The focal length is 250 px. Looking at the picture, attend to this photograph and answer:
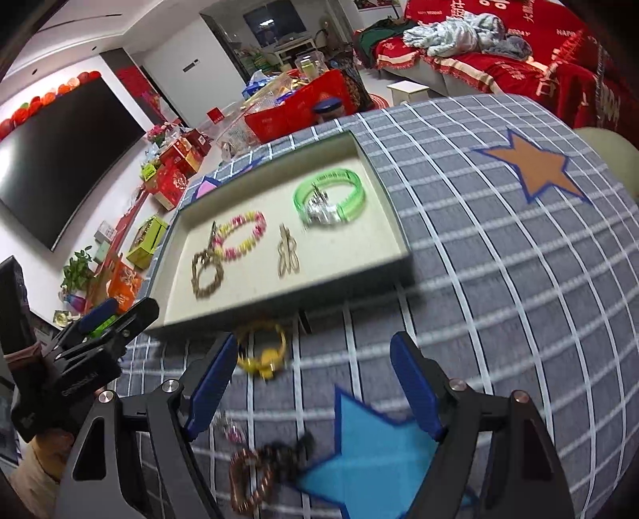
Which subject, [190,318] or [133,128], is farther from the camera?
[133,128]

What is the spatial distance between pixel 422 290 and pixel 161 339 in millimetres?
274

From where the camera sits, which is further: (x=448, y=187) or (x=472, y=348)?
(x=448, y=187)

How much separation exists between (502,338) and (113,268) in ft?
6.07

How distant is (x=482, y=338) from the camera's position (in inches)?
5.22

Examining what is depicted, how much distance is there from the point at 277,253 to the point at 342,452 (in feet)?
0.62

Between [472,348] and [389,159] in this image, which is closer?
[472,348]

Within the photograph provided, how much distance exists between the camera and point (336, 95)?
0.64m

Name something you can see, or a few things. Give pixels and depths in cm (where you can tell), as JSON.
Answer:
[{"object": "tray", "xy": [239, 288], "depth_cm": 24.1}, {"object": "yellow bracelet", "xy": [263, 359]}, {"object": "cloth", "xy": [499, 240], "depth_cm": 16.0}, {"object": "coppery bracelet", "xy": [239, 483]}]

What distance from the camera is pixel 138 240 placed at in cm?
151.0

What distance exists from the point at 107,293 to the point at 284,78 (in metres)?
1.50

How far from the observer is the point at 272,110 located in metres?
0.60

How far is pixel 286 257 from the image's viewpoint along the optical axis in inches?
9.20

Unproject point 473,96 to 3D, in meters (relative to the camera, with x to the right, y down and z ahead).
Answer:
(0.295, -0.325, 0.287)

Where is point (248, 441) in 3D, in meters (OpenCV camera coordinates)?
(-0.051, 0.132, 0.155)

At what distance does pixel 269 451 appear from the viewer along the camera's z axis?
144 mm

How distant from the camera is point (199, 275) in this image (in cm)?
28.2

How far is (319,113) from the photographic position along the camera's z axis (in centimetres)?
61.2
